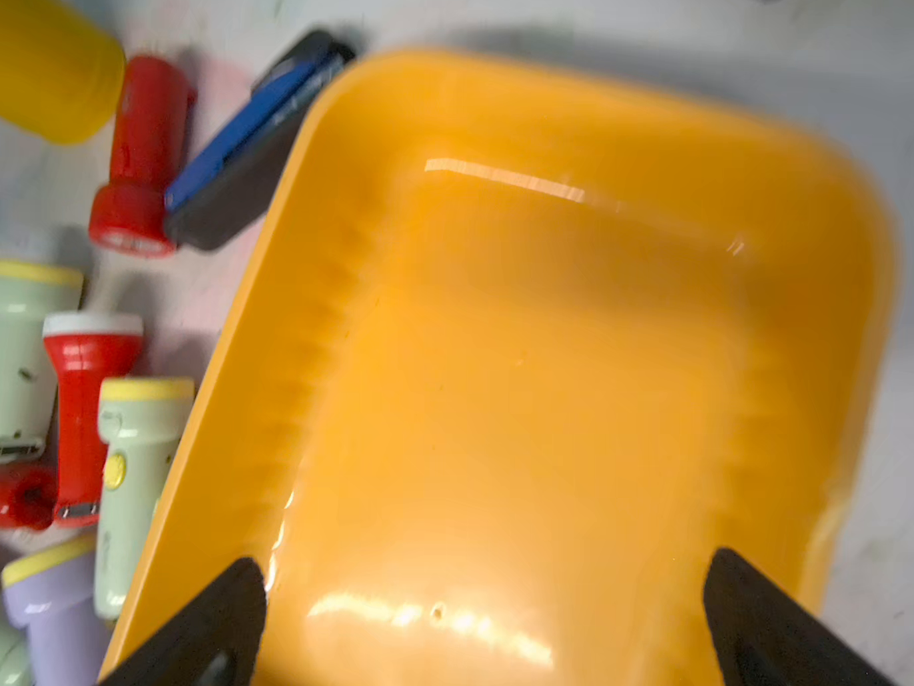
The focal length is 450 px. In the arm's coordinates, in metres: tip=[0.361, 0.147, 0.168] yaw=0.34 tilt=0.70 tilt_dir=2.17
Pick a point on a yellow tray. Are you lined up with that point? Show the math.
Yellow tray: pixel (540, 379)
Spot straight below the gripper: (535, 479)
Offset right in the image: about 0.003 m
Offset up in the image: about 0.049 m
Image right, in the arm's axes = (cos(yaw), sin(yaw)) = (cos(0.34), sin(0.34)) = (0.943, 0.333)
Image up, in the arm's axes = (-sin(yaw), cos(yaw)) = (-0.333, 0.943)
Move = offset right * image right + offset up * image up = 0.003 * (0.943, 0.333) + 0.049 * (-0.333, 0.943) = (-0.013, 0.047) m
Goal = tip + move = (0.361, 0.147) + (-0.013, 0.047) = (0.348, 0.194) m
Length of the move = sqrt((-0.013)^2 + 0.047^2) = 0.049 m
Lined up (within 0.02 m)? 0.049 >= 0.02, so no
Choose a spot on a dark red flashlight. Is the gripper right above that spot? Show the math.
Dark red flashlight: pixel (158, 96)
Spot straight below the gripper: (535, 479)
Offset right in the image: about -0.249 m
Offset up in the image: about 0.226 m
Image right, in the arm's axes = (cos(yaw), sin(yaw)) = (cos(0.34), sin(0.34)) = (0.943, 0.333)
Image up, in the arm's axes = (-sin(yaw), cos(yaw)) = (-0.333, 0.943)
Move = offset right * image right + offset up * image up = -0.249 * (0.943, 0.333) + 0.226 * (-0.333, 0.943) = (-0.310, 0.130) m
Goal = tip + move = (0.361, 0.147) + (-0.310, 0.130) = (0.051, 0.277) m
Length of the move = sqrt((-0.310)^2 + 0.130^2) = 0.336 m
Lined up (within 0.02 m)? 0.336 >= 0.02, so no
